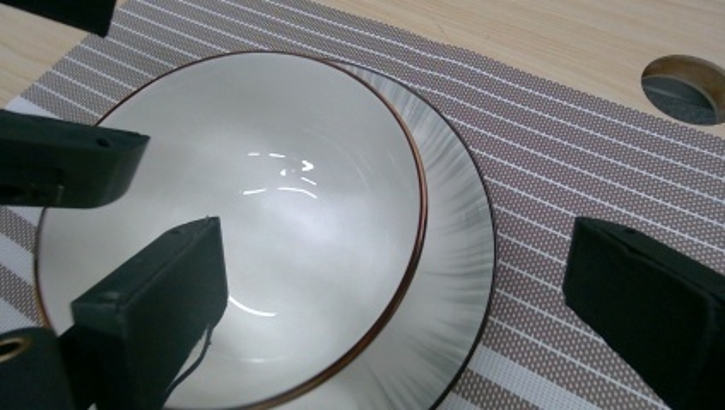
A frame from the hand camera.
(1) the spot at (173, 45) vs the spot at (433, 354), which is further away
Answer in JSON.
Solution: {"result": "spot at (173, 45)"}
(2) Depth reading at the bowl near (231, 231), in millimetres? Answer in JSON.
Solution: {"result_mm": 180}
(3) between the spot at (70, 135) and the plate near (453, 257) which is further from camera
Answer in JSON.
Solution: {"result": "plate near (453, 257)"}
(4) So how far away from us is the spot at (554, 164) in this picture, in millimetres? Answer in JSON.
Solution: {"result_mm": 191}
(5) what's the gap in depth from the spot at (510, 322) to the spot at (631, 41)
Measure in millimetres. Answer in JSON.
Solution: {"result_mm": 62}
